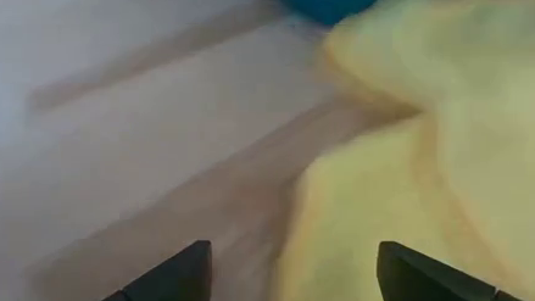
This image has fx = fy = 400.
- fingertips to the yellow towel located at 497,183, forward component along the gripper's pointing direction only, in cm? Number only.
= 4
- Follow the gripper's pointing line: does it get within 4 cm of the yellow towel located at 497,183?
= no
